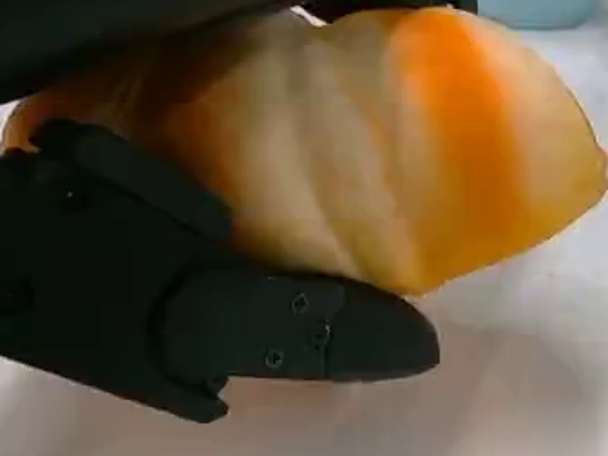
Where in the image do you see the bread, and how far from the camera (in centimetres)? Answer in JSON.
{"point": [362, 152], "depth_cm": 10.9}
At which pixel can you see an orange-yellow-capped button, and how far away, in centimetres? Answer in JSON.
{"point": null, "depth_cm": null}
